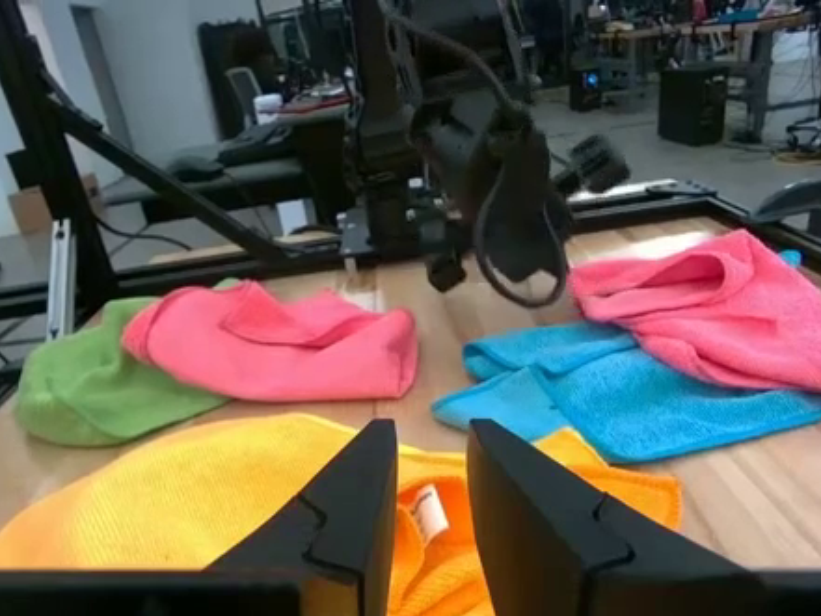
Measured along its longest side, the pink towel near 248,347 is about 9.1 in.
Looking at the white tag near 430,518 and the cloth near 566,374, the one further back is the cloth.
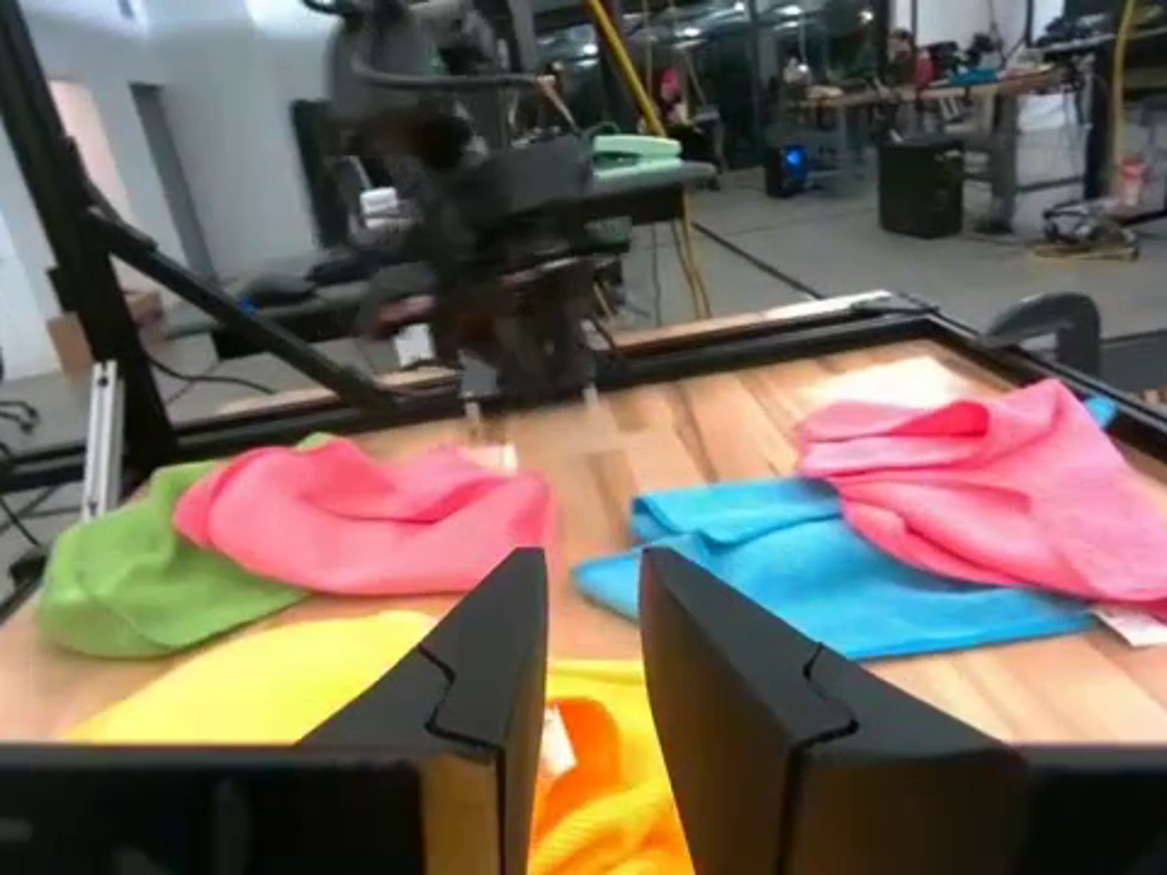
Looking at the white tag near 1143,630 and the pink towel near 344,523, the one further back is the pink towel.
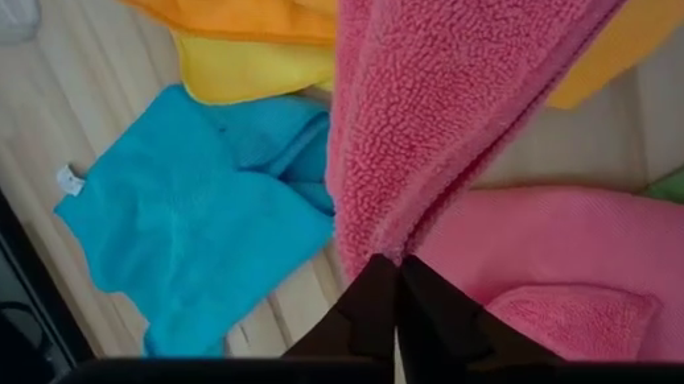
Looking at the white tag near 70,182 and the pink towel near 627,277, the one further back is the white tag.
